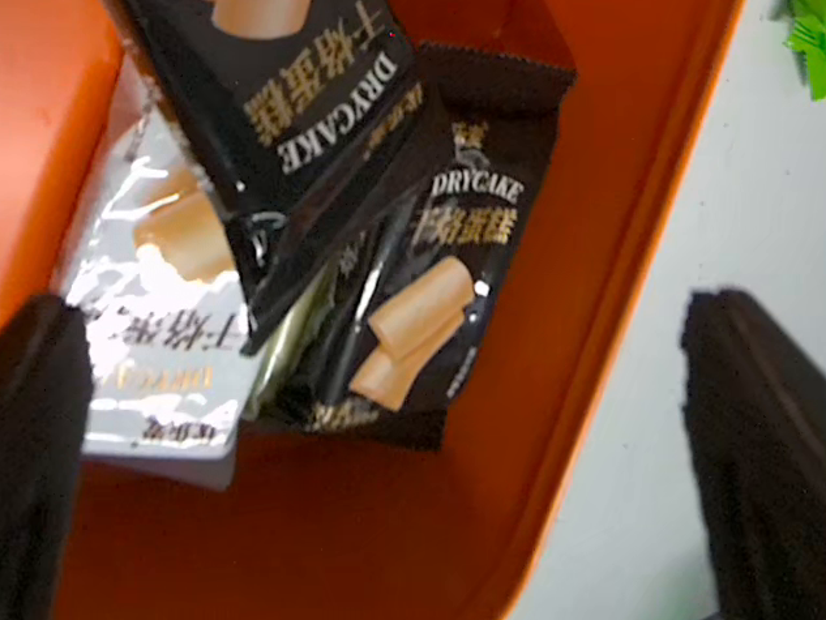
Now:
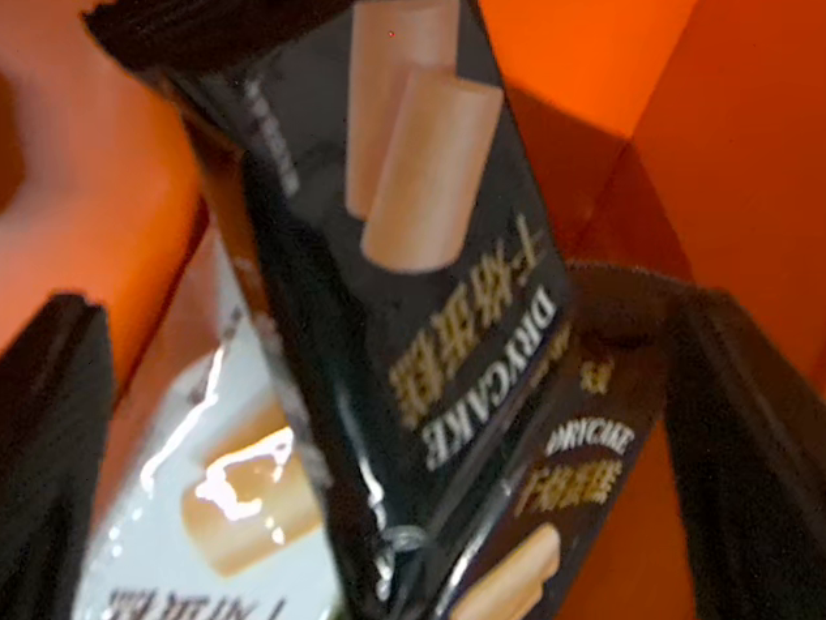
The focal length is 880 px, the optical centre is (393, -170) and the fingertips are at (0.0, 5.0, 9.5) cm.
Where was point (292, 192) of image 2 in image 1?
out of view
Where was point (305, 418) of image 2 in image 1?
[186, 143]
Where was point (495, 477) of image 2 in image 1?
[363, 192]
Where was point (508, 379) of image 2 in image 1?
[354, 115]
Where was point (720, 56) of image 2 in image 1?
out of view
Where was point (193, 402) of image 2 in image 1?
[130, 160]
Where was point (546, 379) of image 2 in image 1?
[404, 125]
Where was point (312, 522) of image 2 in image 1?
[217, 226]
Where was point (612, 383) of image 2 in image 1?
[488, 141]
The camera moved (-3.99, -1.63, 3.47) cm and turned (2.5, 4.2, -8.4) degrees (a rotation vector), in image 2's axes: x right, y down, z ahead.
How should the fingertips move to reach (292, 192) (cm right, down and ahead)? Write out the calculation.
Match in image 1: out of view, so can't triangulate
Estimated depth ~ 9.9 cm
Right of the camera ~ -1.1 cm
Down from the camera ~ 3.8 cm
Offset = (right, down, depth) - fingertips = (-1.1, 3.8, 9.9) - (0.0, 5.0, 9.5) = (-1.1, -1.2, 0.4) cm
If I closed now, would that point be between the fingertips? maybe
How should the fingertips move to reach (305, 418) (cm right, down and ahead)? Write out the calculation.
Match in image 1: (186, 143)
Lens distortion: small
With the camera's turn undone = (186, 143) rotated by (-2.5, -4.2, 8.4) degrees = (64, 154)
Shift in y = 154 - 418 = -264 px
Pixels from centre = 154 - (-170) = 324 px
Depth = (focal length * move down - pixels from centre * move ahead) / shift = (880 * (-1.63) - 324 * 3.47) / (-264) = (-1434.4 - 1124.28) / (-264) = -2558.68 / (-264) = 9.7 cm
Right of the camera ~ -1.0 cm
Down from the camera ~ 6.1 cm
Offset = (right, down, depth) - fingertips = (-1.0, 6.1, 9.7) - (0.0, 5.0, 9.5) = (-1.0, 1.1, 0.2) cm
If I closed now, would that point be between the fingertips? yes
